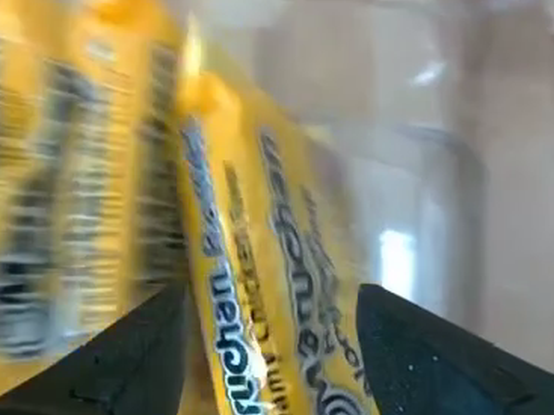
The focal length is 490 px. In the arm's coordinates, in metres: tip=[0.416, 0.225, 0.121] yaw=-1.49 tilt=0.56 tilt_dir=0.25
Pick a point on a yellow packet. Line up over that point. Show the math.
Yellow packet: at (261, 290)
Going straight down, the gripper lands at: (275, 306)
Error right in the picture ≈ -0.004 m
Error up in the picture ≈ 0.004 m
Picture right, in the arm's axes = (cos(yaw), sin(yaw)) = (cos(-1.49), sin(-1.49)) = (0.081, -0.997)
Picture up, in the arm's axes = (-sin(yaw), cos(yaw)) = (0.997, 0.081)
Move = error right × picture right + error up × picture up = -0.004 × (0.081, -0.997) + 0.004 × (0.997, 0.081) = (0.004, 0.004) m
Target = tip + move = (0.416, 0.225) + (0.004, 0.004) = (0.420, 0.229) m
Length of the move = √(0.004² + 0.004²) = 0.006 m
Lined up before the move (within 0.02 m)? 0.006 < 0.02, so yes
